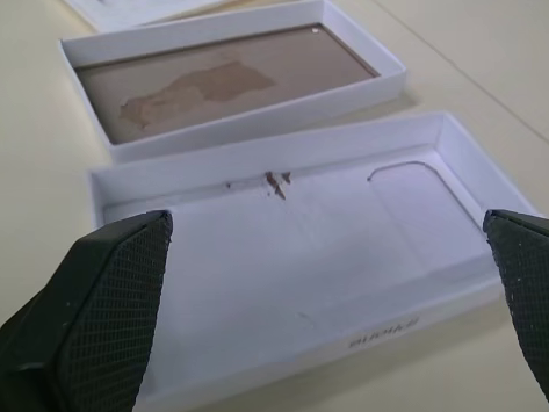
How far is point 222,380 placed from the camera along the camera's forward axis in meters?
0.152

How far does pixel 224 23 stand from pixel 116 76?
8.1 centimetres

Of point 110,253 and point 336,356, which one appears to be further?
point 336,356

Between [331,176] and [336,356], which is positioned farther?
[331,176]

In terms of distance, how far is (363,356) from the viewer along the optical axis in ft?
0.557

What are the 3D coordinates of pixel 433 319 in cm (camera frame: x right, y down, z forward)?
(6.2, 4.5, 17.8)

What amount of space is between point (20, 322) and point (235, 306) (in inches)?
4.76

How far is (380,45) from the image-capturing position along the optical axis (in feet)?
0.964

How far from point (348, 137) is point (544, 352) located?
0.545 feet

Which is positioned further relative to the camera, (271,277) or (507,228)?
(271,277)

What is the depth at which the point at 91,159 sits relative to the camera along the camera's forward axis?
0.735 ft

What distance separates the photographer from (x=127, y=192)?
8.19 inches

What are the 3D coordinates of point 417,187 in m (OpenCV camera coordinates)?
(0.072, -0.009, 0.227)

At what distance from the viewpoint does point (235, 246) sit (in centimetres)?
19.9

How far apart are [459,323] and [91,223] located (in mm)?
159

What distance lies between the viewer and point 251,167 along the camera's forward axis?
0.731 ft

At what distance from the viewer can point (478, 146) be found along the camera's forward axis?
22.7cm
